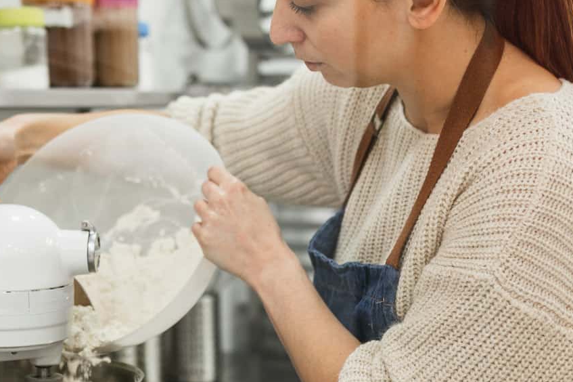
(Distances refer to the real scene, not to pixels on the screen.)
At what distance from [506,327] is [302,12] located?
0.31 m

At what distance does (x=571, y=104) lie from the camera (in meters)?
1.00

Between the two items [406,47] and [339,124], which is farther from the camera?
[339,124]

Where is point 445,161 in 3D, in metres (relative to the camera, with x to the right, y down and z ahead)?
(0.14, -0.03, 1.03)

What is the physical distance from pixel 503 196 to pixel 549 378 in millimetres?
153

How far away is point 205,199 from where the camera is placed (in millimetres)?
1074

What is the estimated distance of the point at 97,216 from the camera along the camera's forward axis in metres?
1.11

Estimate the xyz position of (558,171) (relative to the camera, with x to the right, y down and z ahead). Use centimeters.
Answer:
(22, -2, 95)

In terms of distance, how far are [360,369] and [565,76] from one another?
315mm

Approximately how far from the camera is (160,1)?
1.35 metres

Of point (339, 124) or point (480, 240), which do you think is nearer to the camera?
point (480, 240)

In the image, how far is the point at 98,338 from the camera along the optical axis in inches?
40.3

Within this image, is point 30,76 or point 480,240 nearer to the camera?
point 480,240

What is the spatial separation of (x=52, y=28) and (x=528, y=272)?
2.33ft

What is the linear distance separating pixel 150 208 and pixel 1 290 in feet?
0.93

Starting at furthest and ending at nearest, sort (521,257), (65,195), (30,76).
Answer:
(30,76), (65,195), (521,257)

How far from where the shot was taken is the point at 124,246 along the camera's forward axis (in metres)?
1.10

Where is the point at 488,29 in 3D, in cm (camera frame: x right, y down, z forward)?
(18, -14, 102)

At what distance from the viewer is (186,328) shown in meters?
1.20

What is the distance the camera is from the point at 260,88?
4.13 ft

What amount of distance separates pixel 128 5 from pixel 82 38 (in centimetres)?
7

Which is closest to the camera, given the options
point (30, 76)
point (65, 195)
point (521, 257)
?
point (521, 257)

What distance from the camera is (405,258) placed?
1.03 meters
